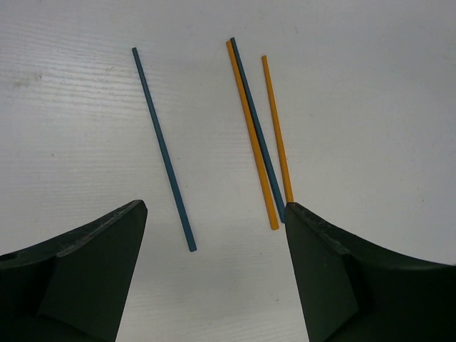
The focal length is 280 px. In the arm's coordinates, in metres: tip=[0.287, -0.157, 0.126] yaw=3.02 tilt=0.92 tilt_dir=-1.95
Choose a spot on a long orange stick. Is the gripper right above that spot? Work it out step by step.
Long orange stick: at (267, 200)
Spot straight below the gripper: (181, 193)
Gap right in the image ≈ 0.085 m
Gap up in the image ≈ -0.008 m
Image right, in the arm's axes = (cos(yaw), sin(yaw)) = (cos(3.02), sin(3.02)) = (-0.993, 0.121)
Image up, in the arm's axes = (-sin(yaw), cos(yaw)) = (-0.121, -0.993)
Move = gap right · image right + gap up · image up = 0.085 · (-0.993, 0.121) + (-0.008) · (-0.121, -0.993) = (-0.083, 0.018) m
Goal = tip + move = (0.287, -0.157) + (-0.083, 0.018) = (0.204, -0.139) m
Distance to move = √((-0.083)² + 0.018²) = 0.085 m
Lined up (within 0.02 m)? 0.085 ≥ 0.02, so no
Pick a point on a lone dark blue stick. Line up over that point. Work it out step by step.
Lone dark blue stick: at (162, 149)
Spot straight below the gripper: (181, 193)
Gap right in the image ≈ -0.017 m
Gap up in the image ≈ 0.039 m
Image right, in the arm's axes = (cos(yaw), sin(yaw)) = (cos(3.02), sin(3.02)) = (-0.993, 0.121)
Image up, in the arm's axes = (-sin(yaw), cos(yaw)) = (-0.121, -0.993)
Move = gap right · image right + gap up · image up = -0.017 · (-0.993, 0.121) + 0.039 · (-0.121, -0.993) = (0.012, -0.041) m
Goal = tip + move = (0.287, -0.157) + (0.012, -0.041) = (0.299, -0.198) m
Distance to move = √(0.012² + (-0.041)²) = 0.043 m
Lined up before moving (within 0.02 m)? 0.043 ≥ 0.02, so no
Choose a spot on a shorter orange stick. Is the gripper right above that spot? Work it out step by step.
Shorter orange stick: at (277, 128)
Spot straight below the gripper: (181, 193)
Gap right in the image ≈ 0.094 m
Gap up in the image ≈ 0.064 m
Image right, in the arm's axes = (cos(yaw), sin(yaw)) = (cos(3.02), sin(3.02)) = (-0.993, 0.121)
Image up, in the arm's axes = (-sin(yaw), cos(yaw)) = (-0.121, -0.993)
Move = gap right · image right + gap up · image up = 0.094 · (-0.993, 0.121) + 0.064 · (-0.121, -0.993) = (-0.101, -0.052) m
Goal = tip + move = (0.287, -0.157) + (-0.101, -0.052) = (0.186, -0.209) m
Distance to move = √((-0.101)² + (-0.052)²) = 0.114 m
Lined up (within 0.02 m)? 0.114 ≥ 0.02, so no
